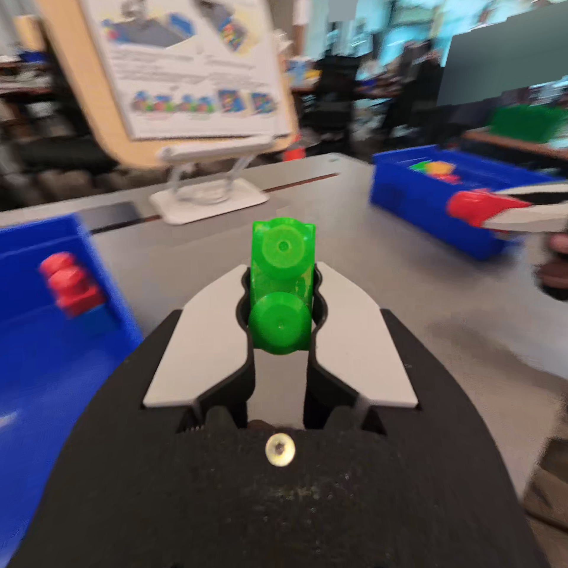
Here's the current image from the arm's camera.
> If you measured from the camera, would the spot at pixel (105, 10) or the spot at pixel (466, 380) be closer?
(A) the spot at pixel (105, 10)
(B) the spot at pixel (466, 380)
(B) the spot at pixel (466, 380)
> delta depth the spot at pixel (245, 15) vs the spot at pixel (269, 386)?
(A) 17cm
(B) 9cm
(A) 17cm
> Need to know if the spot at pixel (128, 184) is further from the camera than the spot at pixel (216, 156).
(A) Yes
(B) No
(A) Yes
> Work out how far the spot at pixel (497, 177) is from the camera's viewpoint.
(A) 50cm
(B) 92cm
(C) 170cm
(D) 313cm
(A) 50cm
